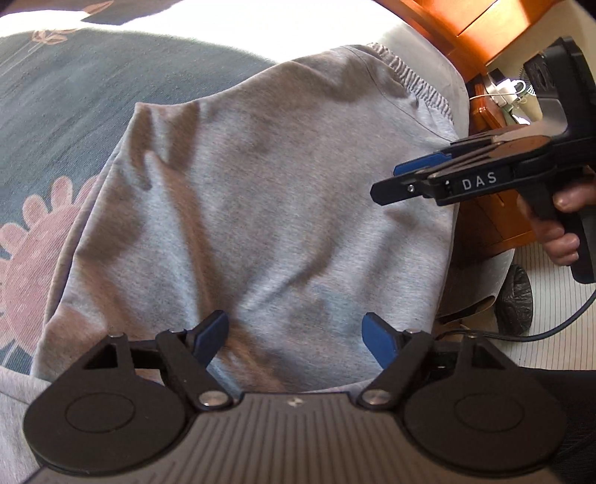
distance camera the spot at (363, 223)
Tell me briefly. 21.5 centimeters or so.
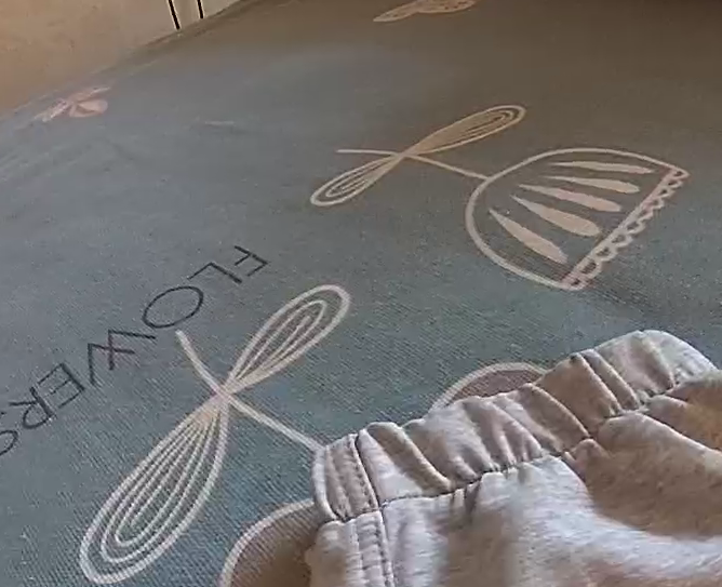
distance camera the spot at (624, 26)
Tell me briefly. 51.0 centimeters or so.
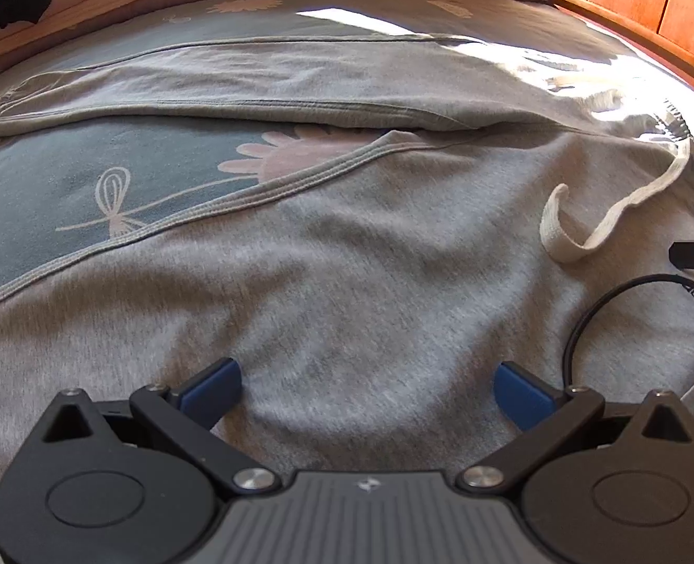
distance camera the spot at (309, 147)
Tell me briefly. 25.8 centimeters or so.
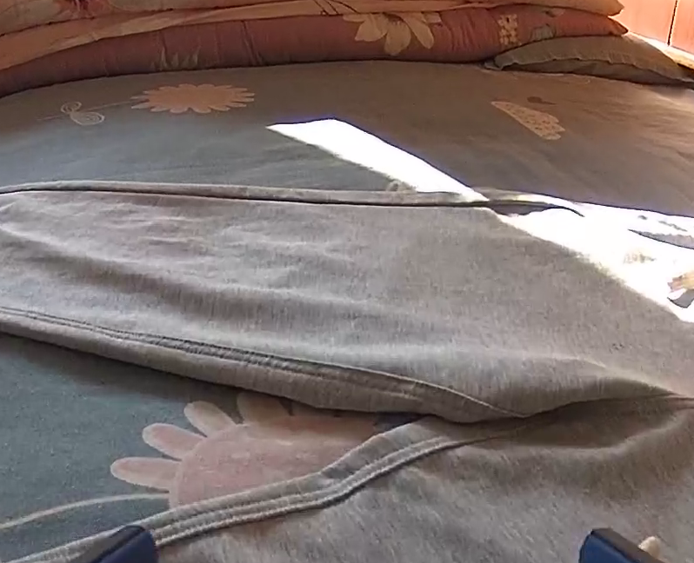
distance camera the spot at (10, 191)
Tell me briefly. 49.6 centimeters or so.
